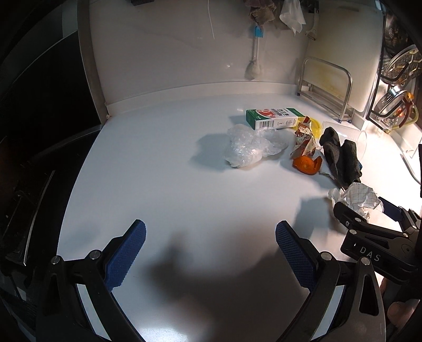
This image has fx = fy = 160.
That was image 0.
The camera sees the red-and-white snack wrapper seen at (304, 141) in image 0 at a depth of 8 inches.
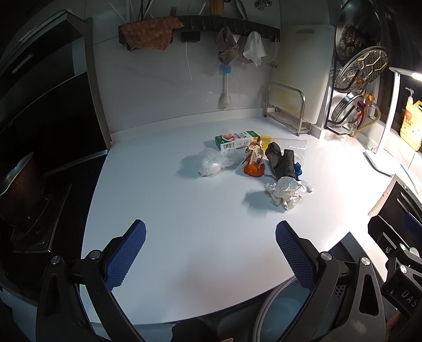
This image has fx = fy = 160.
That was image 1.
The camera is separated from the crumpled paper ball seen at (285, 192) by 10 inches.
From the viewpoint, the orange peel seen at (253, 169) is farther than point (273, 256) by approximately 5 inches.
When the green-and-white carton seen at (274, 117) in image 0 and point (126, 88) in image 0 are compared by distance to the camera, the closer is the green-and-white carton seen at (274, 117) in image 0.
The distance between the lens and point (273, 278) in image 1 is 7 inches.
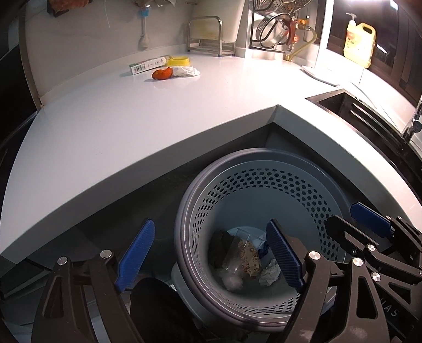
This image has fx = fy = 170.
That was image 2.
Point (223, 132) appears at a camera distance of 8 inches.
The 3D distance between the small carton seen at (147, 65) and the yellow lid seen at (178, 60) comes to 3 inches.
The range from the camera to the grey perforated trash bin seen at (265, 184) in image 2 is 13 inches.
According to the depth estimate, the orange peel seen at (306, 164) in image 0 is 8 inches from the camera.
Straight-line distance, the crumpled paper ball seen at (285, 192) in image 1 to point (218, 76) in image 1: 20 inches.
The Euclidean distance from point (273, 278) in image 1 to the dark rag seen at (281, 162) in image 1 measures 9 inches.
